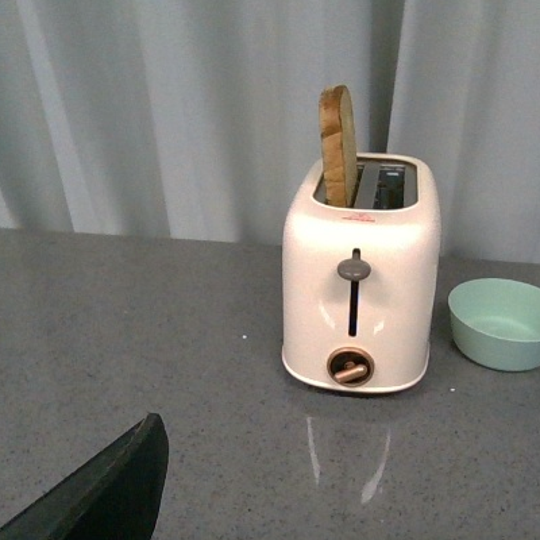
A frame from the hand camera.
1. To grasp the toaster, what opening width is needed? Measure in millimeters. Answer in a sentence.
It's about 120 mm across.
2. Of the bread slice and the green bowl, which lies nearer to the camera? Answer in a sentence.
The bread slice is closest.
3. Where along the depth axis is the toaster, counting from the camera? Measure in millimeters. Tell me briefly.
Approximately 383 mm.
